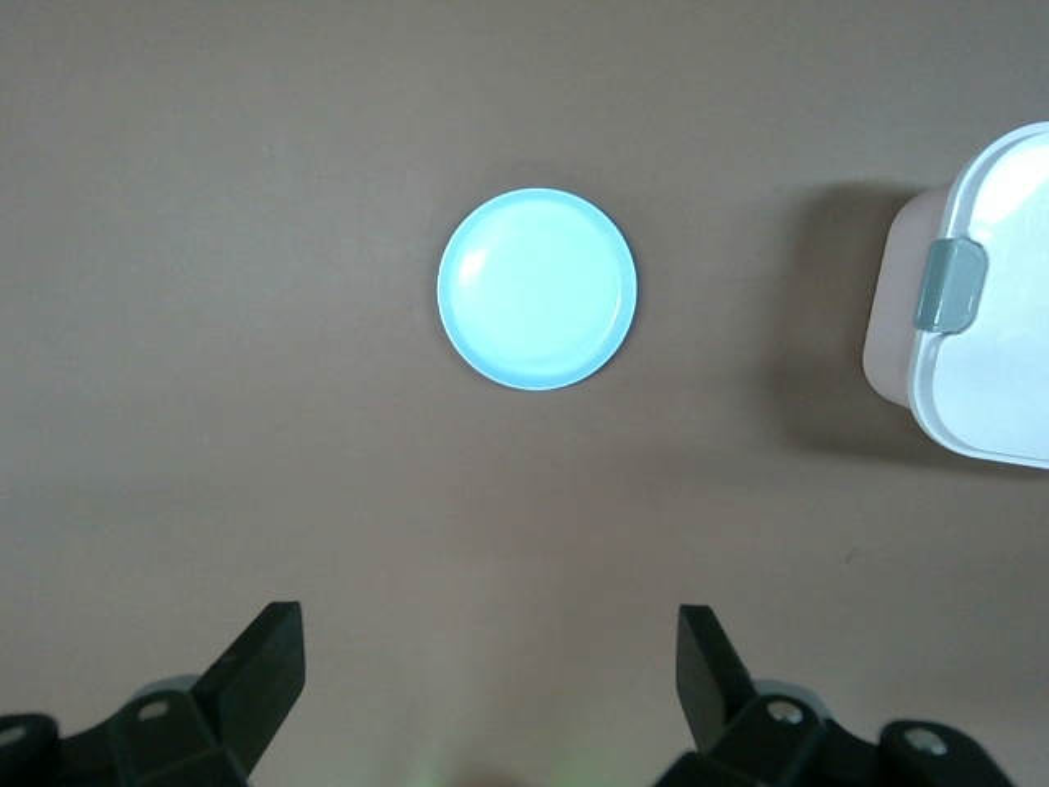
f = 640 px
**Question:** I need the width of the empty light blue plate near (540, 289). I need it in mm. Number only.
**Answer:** 187

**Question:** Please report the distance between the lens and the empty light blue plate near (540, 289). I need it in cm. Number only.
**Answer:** 60.2

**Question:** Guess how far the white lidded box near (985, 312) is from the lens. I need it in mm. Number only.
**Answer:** 447

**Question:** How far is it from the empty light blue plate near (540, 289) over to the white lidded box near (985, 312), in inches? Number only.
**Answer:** 13.9

